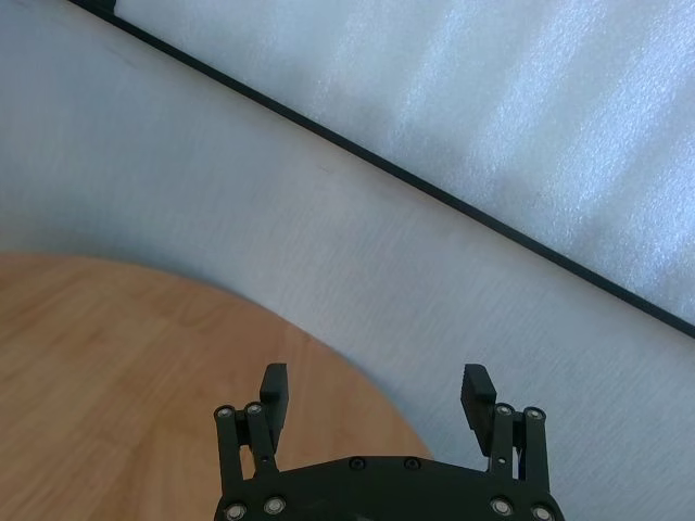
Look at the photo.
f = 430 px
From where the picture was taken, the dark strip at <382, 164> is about 18.7 inches away.
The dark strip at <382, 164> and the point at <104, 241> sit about 17.2 inches from each other.
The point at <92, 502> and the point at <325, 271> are 13.5 inches apart.
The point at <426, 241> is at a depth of 20.0 inches.
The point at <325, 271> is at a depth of 21.7 inches.
